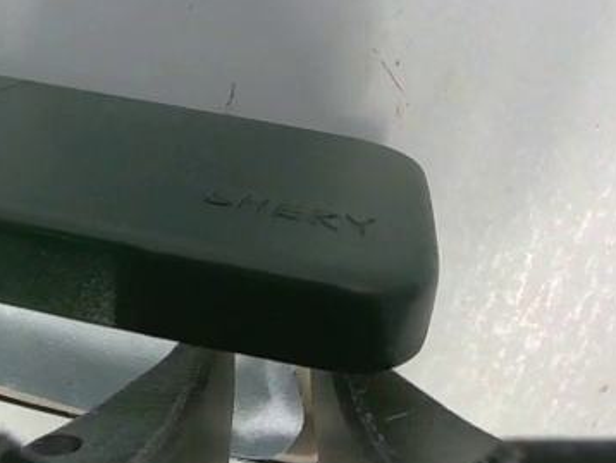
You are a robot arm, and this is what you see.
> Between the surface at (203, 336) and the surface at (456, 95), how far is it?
96 mm
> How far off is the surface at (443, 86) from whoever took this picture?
157 mm
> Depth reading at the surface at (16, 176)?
97 mm
